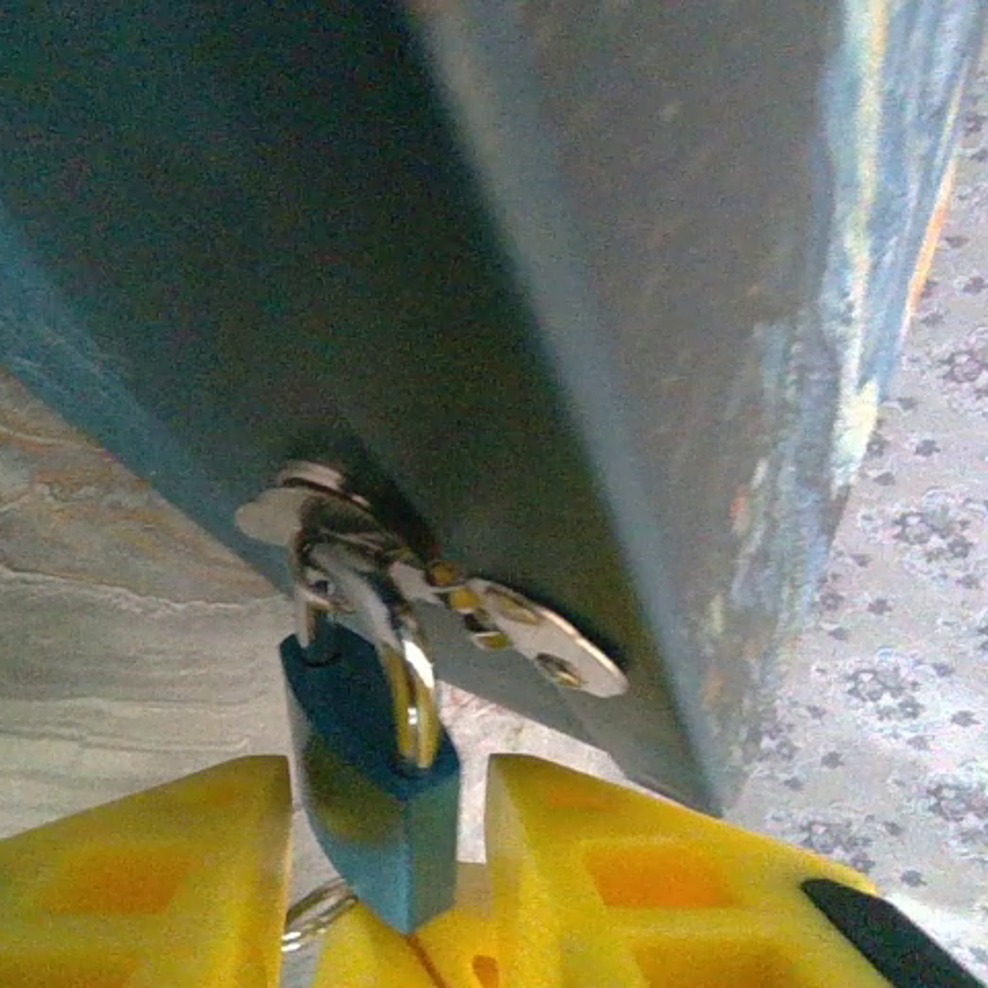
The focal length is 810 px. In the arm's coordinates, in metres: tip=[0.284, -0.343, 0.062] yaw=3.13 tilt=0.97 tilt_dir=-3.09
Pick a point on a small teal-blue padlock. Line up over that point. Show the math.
Small teal-blue padlock: at (363, 772)
Spot straight below the gripper: (354, 782)
Gap right in the image ~ -0.004 m
Gap up in the image ~ 0.007 m
Image right, in the arm's axes = (cos(yaw), sin(yaw)) = (cos(3.13), sin(3.13)) = (-1.000, 0.012)
Image up, in the arm's axes = (-sin(yaw), cos(yaw)) = (-0.012, -1.000)
Move = gap right * image right + gap up * image up = -0.004 * (-1.000, 0.012) + 0.007 * (-0.012, -1.000) = (0.004, -0.007) m
New position = tip + move = (0.284, -0.343) + (0.004, -0.007) = (0.288, -0.350) m
Length of the move = sqrt(0.004**2 + (-0.007)**2) = 0.008 m
Lined up before moving (within 0.02 m)? 0.008 < 0.02, so yes
